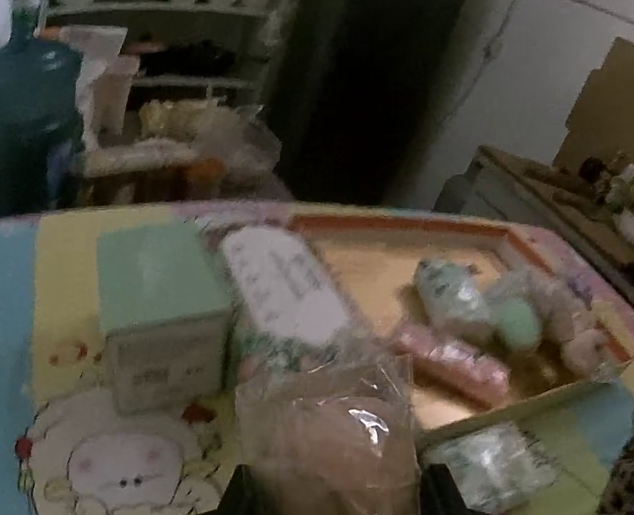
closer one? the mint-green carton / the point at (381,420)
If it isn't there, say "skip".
point at (381,420)
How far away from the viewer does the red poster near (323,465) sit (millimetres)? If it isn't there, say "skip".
skip
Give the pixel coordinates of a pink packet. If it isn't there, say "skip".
(456,360)
